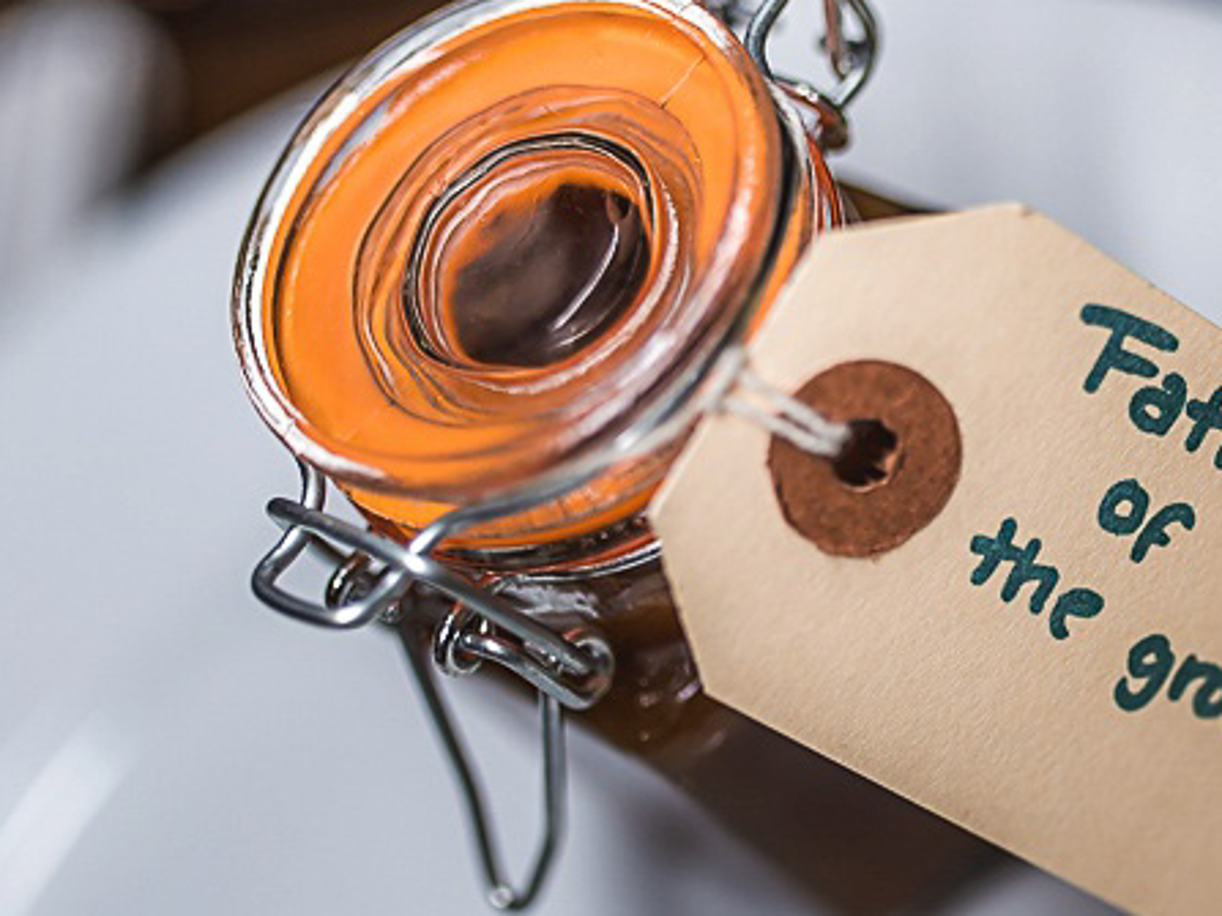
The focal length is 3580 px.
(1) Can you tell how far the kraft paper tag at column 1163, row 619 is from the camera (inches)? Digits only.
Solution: 11.3
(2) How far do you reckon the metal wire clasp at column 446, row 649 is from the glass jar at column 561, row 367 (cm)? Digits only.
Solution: 3.1
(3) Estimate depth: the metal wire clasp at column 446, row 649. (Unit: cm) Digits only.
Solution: 30.1
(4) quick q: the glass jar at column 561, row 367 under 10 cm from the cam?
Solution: no
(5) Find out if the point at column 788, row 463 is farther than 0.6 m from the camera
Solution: no
